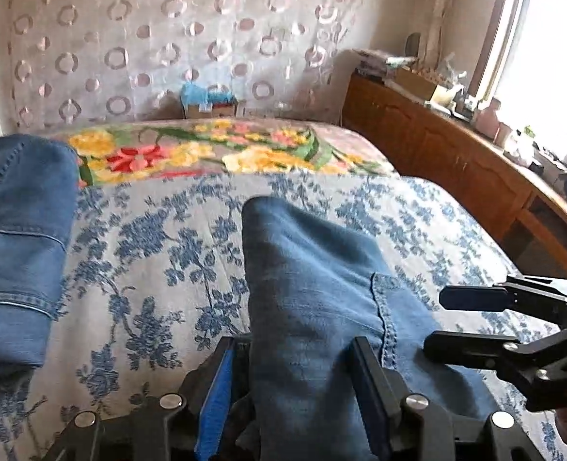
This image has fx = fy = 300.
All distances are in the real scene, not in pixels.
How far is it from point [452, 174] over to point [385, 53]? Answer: 103.1 cm
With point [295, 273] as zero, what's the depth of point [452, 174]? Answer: 120.3 cm
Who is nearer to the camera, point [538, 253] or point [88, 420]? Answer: Point [88, 420]
